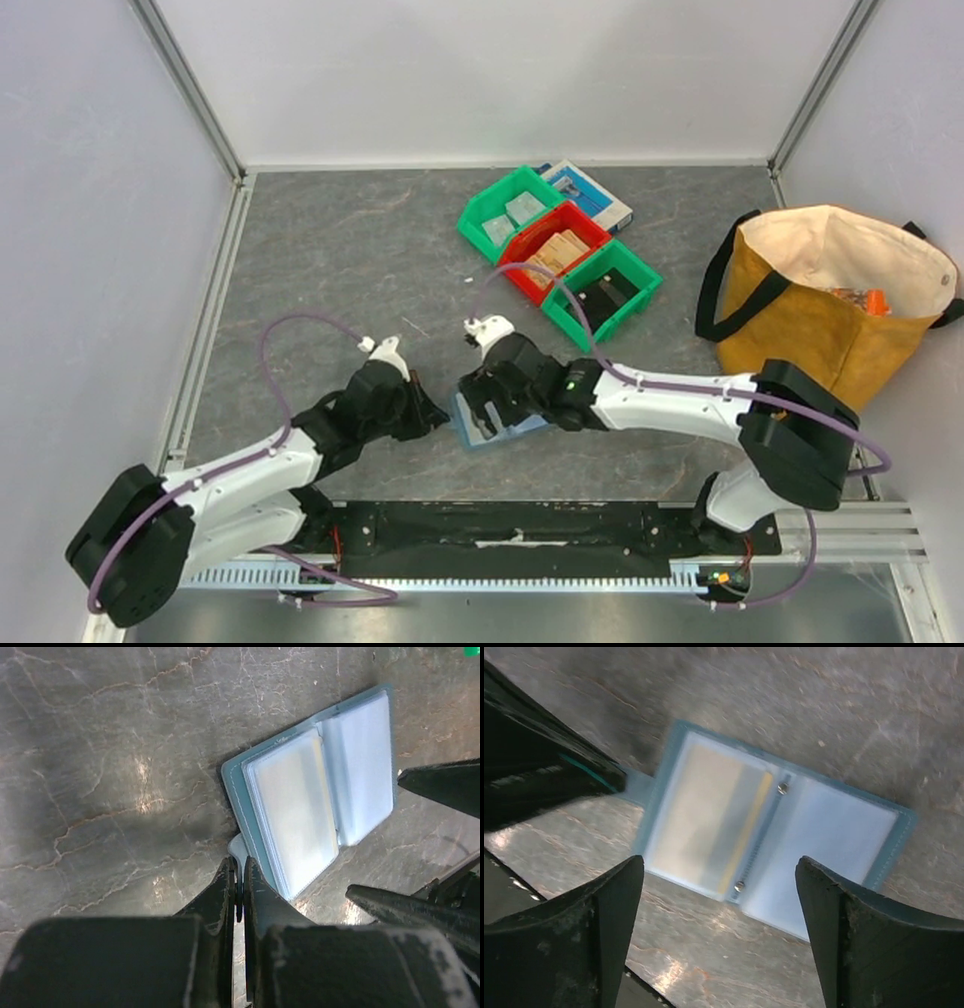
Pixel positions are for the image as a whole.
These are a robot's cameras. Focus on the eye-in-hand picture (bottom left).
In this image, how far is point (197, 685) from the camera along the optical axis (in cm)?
13.9

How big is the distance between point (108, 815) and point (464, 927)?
0.154 m

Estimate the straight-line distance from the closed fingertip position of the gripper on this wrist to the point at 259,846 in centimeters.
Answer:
2.8

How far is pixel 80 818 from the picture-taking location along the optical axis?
122 millimetres

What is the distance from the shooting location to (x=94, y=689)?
0.115 m

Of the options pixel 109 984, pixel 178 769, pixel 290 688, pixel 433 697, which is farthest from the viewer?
pixel 433 697

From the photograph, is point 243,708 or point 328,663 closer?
point 243,708

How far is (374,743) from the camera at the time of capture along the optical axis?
0.217 m

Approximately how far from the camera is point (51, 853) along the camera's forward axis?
119 millimetres

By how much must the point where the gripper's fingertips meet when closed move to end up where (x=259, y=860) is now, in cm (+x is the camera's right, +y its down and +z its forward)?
(1.1, -0.1, 2.8)

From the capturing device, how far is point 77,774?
0.388 feet

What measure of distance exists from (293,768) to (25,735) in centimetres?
13.0

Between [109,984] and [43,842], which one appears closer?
[109,984]

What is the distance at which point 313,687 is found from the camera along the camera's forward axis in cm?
18.3

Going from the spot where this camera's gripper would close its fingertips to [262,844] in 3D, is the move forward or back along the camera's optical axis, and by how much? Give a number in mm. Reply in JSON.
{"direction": "forward", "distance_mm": 25}

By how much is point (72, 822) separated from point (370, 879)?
0.254m

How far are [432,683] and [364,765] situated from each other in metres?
0.135

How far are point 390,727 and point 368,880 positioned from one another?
13.8cm

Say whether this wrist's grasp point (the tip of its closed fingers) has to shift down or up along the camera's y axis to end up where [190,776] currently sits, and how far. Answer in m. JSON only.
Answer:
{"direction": "up", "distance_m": 0.046}

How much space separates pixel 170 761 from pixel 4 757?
62 millimetres

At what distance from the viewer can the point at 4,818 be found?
10.8cm

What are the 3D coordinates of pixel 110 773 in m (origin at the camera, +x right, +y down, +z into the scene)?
(-0.057, -0.023, 0.126)

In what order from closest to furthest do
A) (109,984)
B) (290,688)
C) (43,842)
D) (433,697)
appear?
1. (109,984)
2. (43,842)
3. (290,688)
4. (433,697)

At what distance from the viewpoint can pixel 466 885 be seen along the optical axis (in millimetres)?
414

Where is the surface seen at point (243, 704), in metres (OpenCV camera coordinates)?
(-0.001, -0.066, 0.156)

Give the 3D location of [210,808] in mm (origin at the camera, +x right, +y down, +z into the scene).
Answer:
(-18, -11, 158)

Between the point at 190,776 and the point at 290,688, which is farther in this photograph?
the point at 290,688
